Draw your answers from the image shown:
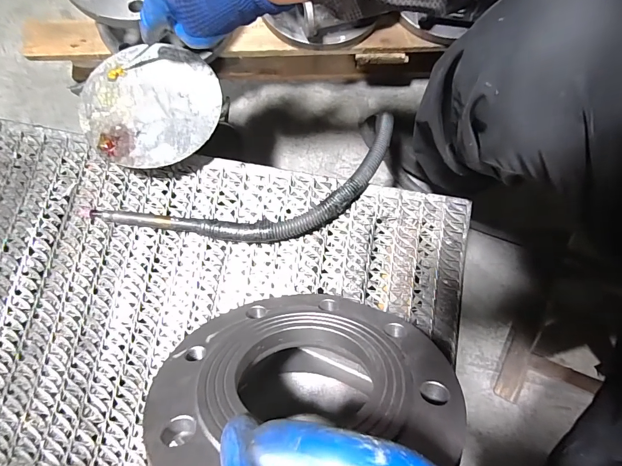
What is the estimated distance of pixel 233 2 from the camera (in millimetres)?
314

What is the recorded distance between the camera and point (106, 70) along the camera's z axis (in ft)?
1.413

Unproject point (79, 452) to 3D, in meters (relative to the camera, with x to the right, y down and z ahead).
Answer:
(-0.250, 0.238, 0.375)

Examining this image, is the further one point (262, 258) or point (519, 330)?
point (519, 330)

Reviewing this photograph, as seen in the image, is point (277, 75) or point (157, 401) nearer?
point (157, 401)

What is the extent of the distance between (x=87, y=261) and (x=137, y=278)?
0.215 ft

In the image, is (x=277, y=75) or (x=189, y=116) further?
(x=277, y=75)

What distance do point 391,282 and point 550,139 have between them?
0.232m

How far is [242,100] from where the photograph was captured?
697 mm

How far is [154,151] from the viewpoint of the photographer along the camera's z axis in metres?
0.403

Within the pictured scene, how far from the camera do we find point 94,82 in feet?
1.408

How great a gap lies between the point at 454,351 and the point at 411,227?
0.504 ft

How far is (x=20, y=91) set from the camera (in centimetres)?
68.4

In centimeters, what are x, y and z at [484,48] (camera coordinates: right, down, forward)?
(12.0, -12.7, 23.9)

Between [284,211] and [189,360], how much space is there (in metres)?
0.222

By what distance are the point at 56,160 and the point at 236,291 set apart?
11.48 inches

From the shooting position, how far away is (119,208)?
439 millimetres

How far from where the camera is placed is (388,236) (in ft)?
1.431

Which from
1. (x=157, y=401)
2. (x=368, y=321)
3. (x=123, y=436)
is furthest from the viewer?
(x=123, y=436)

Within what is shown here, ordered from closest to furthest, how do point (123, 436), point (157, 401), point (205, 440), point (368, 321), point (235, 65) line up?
point (205, 440) → point (157, 401) → point (368, 321) → point (123, 436) → point (235, 65)

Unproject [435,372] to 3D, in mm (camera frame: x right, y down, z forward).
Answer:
(91, 102, 253)

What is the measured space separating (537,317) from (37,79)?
1.042 m

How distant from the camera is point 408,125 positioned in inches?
25.57
